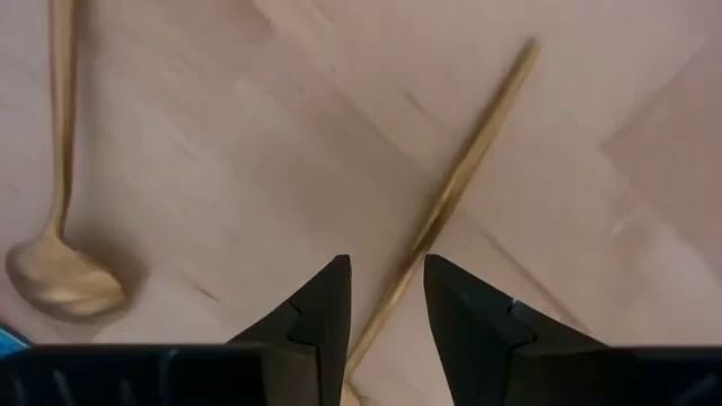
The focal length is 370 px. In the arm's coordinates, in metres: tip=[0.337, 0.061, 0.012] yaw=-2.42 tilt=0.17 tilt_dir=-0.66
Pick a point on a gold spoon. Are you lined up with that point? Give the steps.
Gold spoon: pixel (451, 192)
Going straight down, the gripper lands at: (390, 247)
Gap right in the picture ≈ 0.020 m
Gap up in the picture ≈ 0.020 m
Picture right, in the arm's axes = (cos(yaw), sin(yaw)) = (cos(-2.42), sin(-2.42)) = (-0.751, -0.661)
Picture up, in the arm's axes = (-sin(yaw), cos(yaw)) = (0.661, -0.751)
Move = gap right × picture right + gap up × picture up = 0.020 × (-0.751, -0.661) + 0.020 × (0.661, -0.751) = (-0.002, -0.028) m
New position = tip + move = (0.337, 0.061) + (-0.002, -0.028) = (0.335, 0.033) m
Distance to move = √((-0.002)² + (-0.028)²) = 0.028 m
Lined up (within 0.02 m)? 0.028 ≥ 0.02, so no
